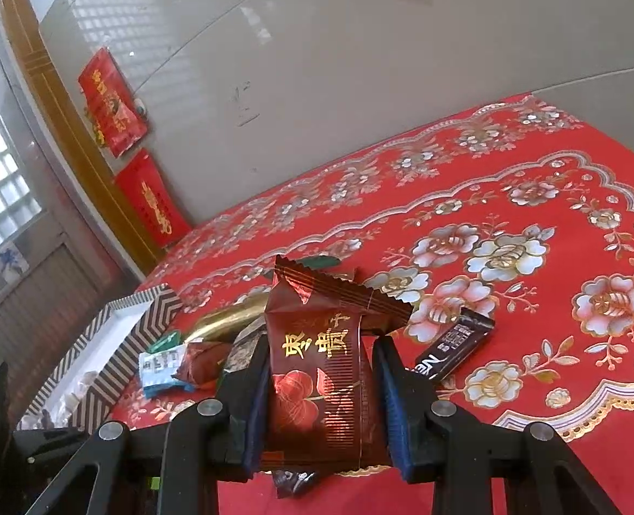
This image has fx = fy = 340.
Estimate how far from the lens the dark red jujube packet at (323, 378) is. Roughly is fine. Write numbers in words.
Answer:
Ten centimetres
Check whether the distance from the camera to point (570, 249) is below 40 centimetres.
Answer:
Yes
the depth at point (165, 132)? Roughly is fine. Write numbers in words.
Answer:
Seventy-one centimetres
